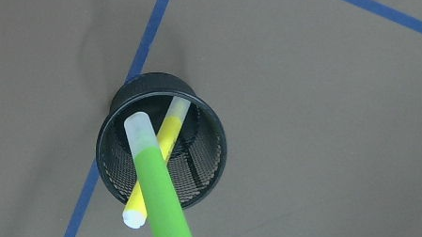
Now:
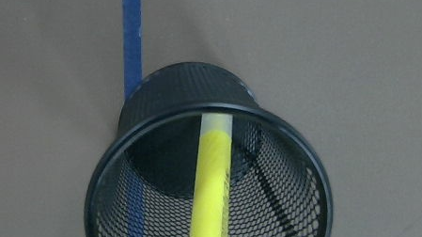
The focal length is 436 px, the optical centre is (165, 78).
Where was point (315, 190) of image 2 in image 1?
[218, 157]
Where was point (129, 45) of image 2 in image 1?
[140, 51]
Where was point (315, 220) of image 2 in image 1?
[213, 173]
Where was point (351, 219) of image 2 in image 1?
[231, 208]
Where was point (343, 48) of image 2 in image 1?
[261, 101]
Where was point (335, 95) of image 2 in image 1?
[247, 126]
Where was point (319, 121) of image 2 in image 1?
[233, 139]
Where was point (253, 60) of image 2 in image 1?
[208, 88]
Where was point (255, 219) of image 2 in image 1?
[178, 175]
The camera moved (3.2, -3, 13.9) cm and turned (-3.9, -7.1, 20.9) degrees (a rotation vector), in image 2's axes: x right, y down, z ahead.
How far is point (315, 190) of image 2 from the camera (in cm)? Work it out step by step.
Same point in image 1: (218, 157)
Lens distortion: small
Corrected for the turn = (218, 157) rotated by (3.9, 7.1, -20.9) degrees = (292, 95)
Disparity in y = 95 − 190 = -95 px
Pixels from centre = 95 − 78 = 17 px
Depth = (focal length × move down − pixels from centre × move ahead) / disparity = (436 × (-3) − 17 × 13.9) / (-95) = (-1308 − 236.3) / (-95) = -1544.3 / (-95) = 16.3 cm
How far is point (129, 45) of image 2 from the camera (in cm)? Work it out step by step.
Same point in image 1: (140, 51)
Lens distortion: small
Corrected for the turn = (140, 51) rotated by (3.9, 7.1, -20.9) degrees = (180, 23)
Disparity in x = 180 − 129 = 51 px
Pixels from centre = 180 − 165 = 15 px
Depth = (focal length × move right − pixels from centre × move ahead) / disparity = (436 × 3.2 − 15 × 13.9) / 51 = (1395.2 − 208.5) / 51 = 1186.7 / 51 = 23.3 cm
